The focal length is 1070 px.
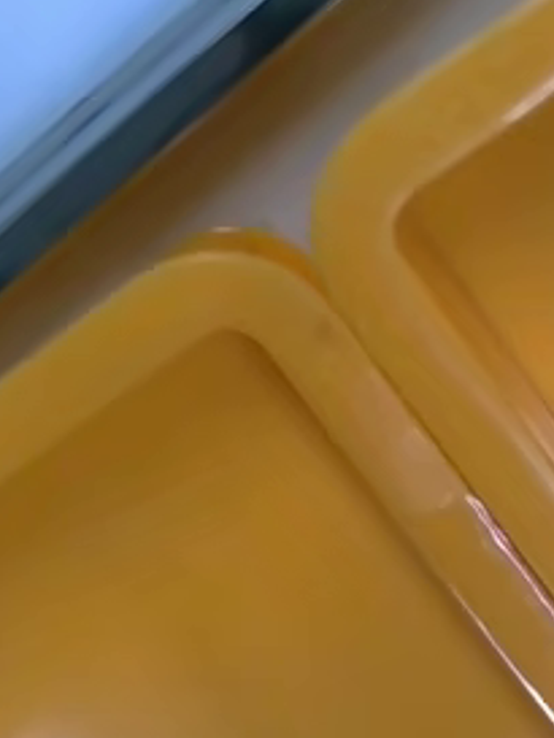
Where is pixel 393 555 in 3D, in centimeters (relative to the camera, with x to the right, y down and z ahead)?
(2.9, 4.7, 28.3)

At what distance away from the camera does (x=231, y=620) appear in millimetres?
289

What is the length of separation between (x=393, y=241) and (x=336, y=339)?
0.81 inches

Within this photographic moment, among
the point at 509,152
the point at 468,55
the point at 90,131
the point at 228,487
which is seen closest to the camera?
the point at 468,55

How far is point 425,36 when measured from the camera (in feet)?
0.801

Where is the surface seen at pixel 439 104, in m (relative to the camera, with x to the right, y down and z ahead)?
(0.028, -0.045, 0.183)

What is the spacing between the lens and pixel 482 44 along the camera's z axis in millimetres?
180

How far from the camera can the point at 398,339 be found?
0.195 metres

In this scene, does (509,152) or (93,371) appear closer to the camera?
(93,371)

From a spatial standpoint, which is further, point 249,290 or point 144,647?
point 144,647

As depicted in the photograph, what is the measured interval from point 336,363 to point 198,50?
0.072 metres

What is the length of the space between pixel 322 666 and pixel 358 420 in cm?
11.5

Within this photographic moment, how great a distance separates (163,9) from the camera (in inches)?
9.38

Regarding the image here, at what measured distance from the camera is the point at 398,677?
0.293 metres

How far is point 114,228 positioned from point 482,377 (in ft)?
0.341

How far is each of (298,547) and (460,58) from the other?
14.4 centimetres

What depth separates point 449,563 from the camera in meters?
0.210

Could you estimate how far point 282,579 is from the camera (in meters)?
0.286

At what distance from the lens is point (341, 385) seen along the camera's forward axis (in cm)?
19.8

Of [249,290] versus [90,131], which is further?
[90,131]

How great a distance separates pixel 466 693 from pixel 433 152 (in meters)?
0.165

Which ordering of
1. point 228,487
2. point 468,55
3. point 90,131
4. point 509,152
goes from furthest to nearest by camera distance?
1. point 228,487
2. point 509,152
3. point 90,131
4. point 468,55

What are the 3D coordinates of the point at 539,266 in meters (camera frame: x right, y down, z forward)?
(0.062, -0.025, 0.258)
